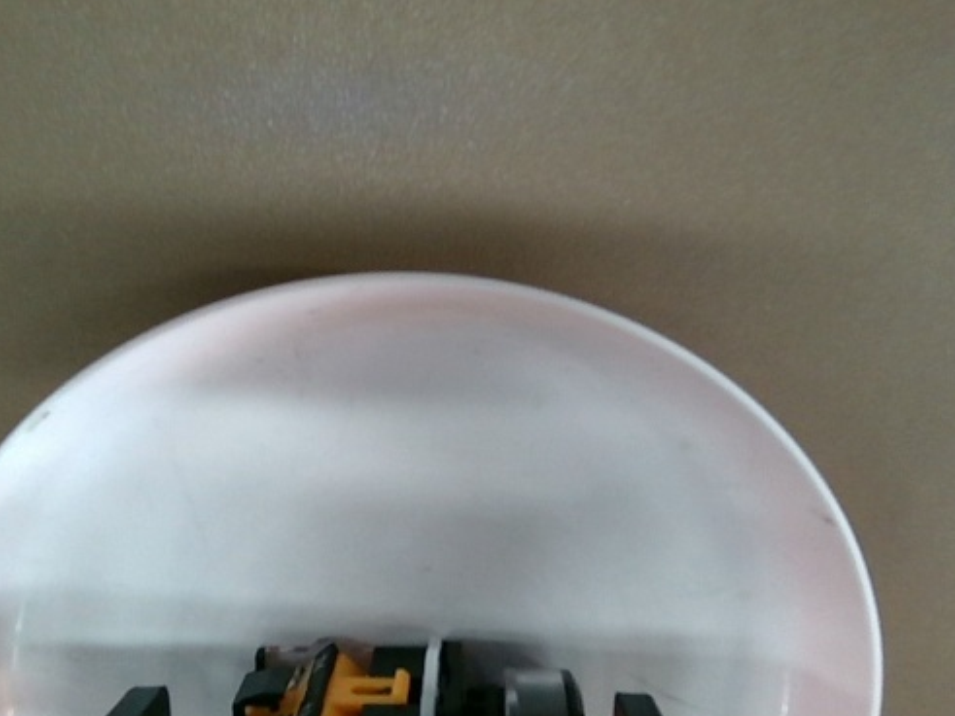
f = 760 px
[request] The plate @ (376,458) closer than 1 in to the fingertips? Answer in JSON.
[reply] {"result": false}
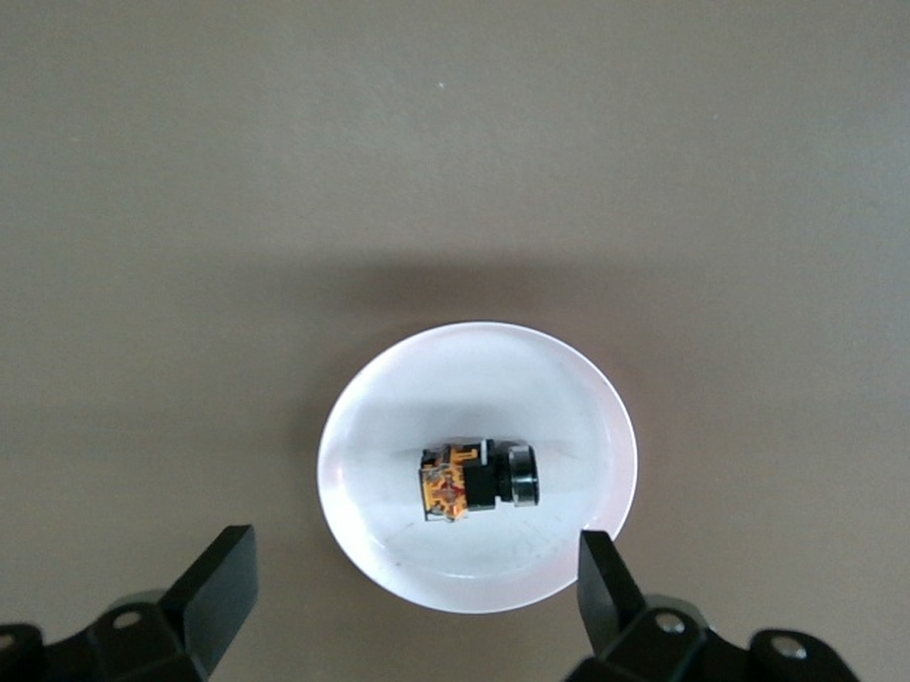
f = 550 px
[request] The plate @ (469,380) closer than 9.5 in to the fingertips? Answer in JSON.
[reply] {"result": true}
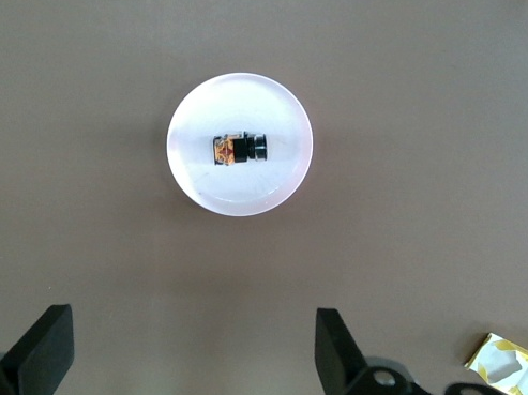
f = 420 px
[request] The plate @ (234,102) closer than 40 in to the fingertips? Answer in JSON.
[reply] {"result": true}
